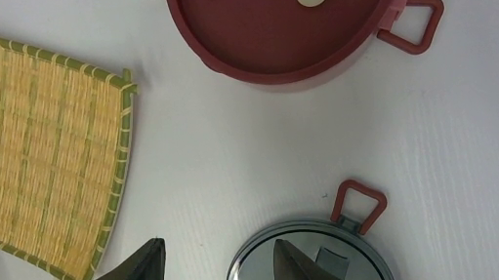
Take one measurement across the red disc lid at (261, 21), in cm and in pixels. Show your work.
Real span ≈ 12.5 cm
Edge pixels: (175, 21), (378, 21)
Apparent span = 378 - 175 = 203 px
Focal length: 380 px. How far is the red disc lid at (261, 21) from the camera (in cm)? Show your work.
Distance = focal length · real span / apparent span = 380 · 12.5 / 203 = 23.4 cm
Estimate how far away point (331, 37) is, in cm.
23.1
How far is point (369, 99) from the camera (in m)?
0.29
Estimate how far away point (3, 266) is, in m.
0.42
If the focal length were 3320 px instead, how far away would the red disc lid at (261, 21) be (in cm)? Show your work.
Distance = focal length · real span / apparent span = 3320 · 12.5 / 203 = 204.4 cm
